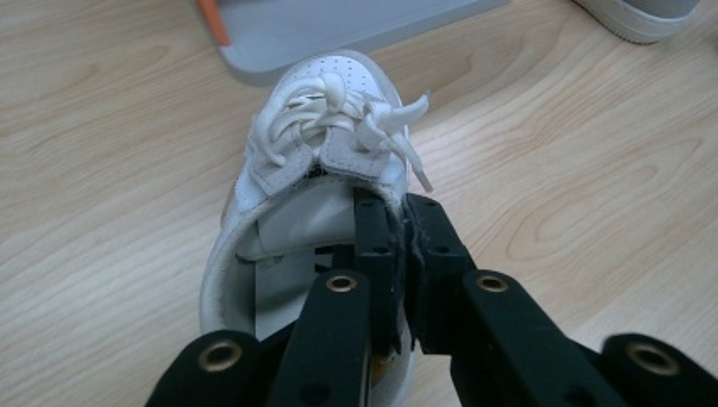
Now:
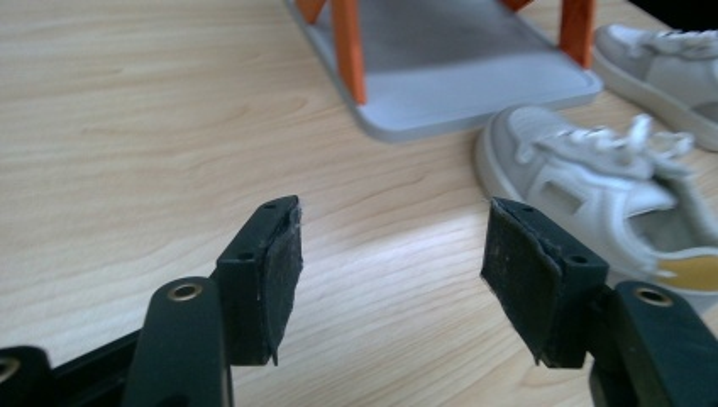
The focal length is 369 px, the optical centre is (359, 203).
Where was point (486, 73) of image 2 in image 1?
out of view
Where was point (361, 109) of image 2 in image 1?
[224, 51]
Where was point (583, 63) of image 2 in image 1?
out of view
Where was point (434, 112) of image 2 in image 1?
[315, 42]
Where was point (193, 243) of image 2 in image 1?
[36, 234]
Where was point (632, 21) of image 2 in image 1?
out of view
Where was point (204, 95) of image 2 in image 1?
[43, 58]
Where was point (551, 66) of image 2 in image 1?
out of view
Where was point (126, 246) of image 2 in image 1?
out of view
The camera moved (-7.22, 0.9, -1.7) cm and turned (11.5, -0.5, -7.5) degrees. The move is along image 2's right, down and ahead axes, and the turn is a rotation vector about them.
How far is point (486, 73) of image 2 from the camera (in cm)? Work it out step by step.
Match in image 1: out of view, so can't triangulate
Estimated depth ≈ 32.0 cm
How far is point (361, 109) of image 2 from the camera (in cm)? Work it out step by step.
Match in image 1: (224, 51)
Lens distortion: small
Without the rotation = (224, 51) rotated by (-11.5, 0.5, 7.5) degrees = (251, 117)
Disparity in x = 251 − 361 = -110 px
Pixels from centre = 251 − 359 = -108 px
Depth = (focal length × move right − pixels from centre × move ahead) ÷ disparity = (369 × (-7.22) − (-108) × (-1.7)) ÷ (-110) = (-2664.18 − 183.6) ÷ (-110) = -2847.78 ÷ (-110) = 25.9 cm
